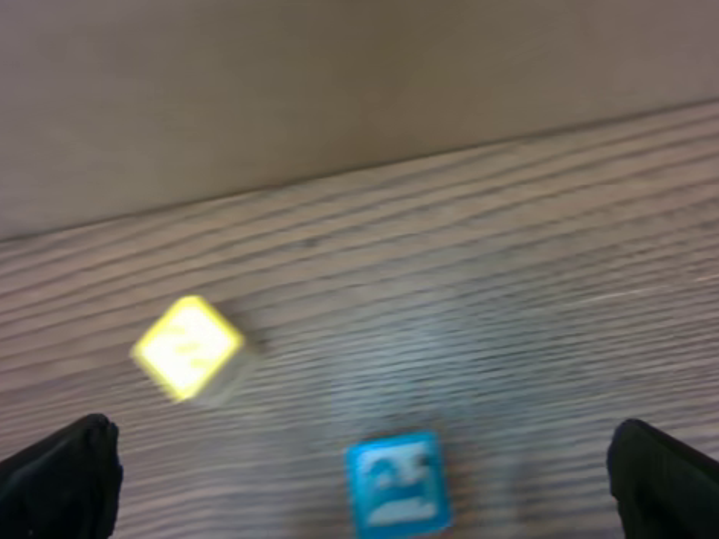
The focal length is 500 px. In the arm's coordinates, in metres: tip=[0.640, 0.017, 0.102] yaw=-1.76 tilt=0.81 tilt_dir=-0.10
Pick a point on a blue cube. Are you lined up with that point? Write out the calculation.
Blue cube: at (396, 467)
Spot straight below the gripper: (394, 449)
Gap right in the image ≈ 0.000 m
Gap up in the image ≈ -0.006 m
Image right, in the arm's axes = (cos(yaw), sin(yaw)) = (cos(-1.76), sin(-1.76)) = (-0.188, -0.982)
Image up, in the arm's axes = (-sin(yaw), cos(yaw)) = (0.982, -0.188)
Move = gap right × image right + gap up × image up = 0.000 × (-0.188, -0.982) + (-0.006) × (0.982, -0.188) = (-0.006, 0.001) m
Target = tip + move = (0.640, 0.017) + (-0.006, 0.001) = (0.634, 0.018) m
Distance to move = √((-0.006)² + 0.001²) = 0.006 m
Lined up (within 0.02 m)? 0.006 < 0.02, so yes
